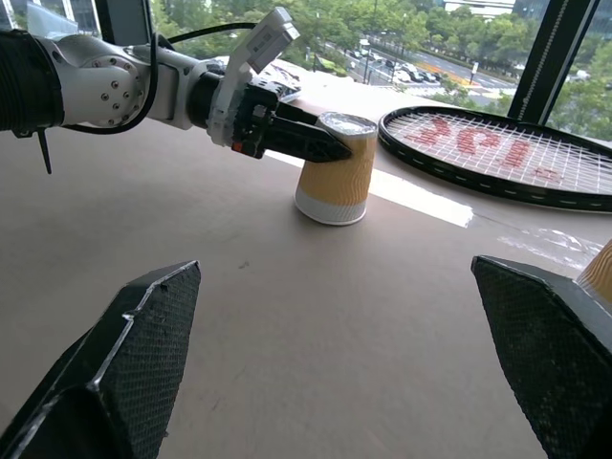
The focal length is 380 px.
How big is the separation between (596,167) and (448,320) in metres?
0.423

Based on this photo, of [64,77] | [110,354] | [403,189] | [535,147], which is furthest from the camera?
[535,147]

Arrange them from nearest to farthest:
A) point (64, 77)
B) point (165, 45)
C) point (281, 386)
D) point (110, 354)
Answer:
1. point (110, 354)
2. point (281, 386)
3. point (64, 77)
4. point (165, 45)

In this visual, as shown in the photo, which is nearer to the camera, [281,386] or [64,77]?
[281,386]

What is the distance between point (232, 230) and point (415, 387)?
0.629 ft

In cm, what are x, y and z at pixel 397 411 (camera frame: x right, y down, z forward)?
(5.1, 9.6, 19.7)

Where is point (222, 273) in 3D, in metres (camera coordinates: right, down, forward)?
(-0.059, 0.033, 0.283)

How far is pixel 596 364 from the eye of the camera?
0.061m

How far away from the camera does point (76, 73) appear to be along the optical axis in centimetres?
26.6

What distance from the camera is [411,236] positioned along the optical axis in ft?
1.077

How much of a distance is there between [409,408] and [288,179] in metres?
0.268

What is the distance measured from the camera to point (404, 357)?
0.226 metres

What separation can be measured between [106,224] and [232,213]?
0.361 feet

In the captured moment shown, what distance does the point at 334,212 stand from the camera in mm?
340

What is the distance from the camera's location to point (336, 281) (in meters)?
0.279

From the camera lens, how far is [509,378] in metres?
0.084

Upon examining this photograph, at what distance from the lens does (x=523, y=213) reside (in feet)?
1.259

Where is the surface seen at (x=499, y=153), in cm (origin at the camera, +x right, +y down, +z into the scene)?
(27.4, -10.5, 51.6)

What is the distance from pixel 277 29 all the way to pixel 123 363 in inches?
11.03

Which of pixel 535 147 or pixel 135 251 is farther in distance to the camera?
pixel 535 147

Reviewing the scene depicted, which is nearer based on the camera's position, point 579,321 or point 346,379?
point 579,321

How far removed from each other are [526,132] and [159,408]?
2.253 ft

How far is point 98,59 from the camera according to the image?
0.906 ft
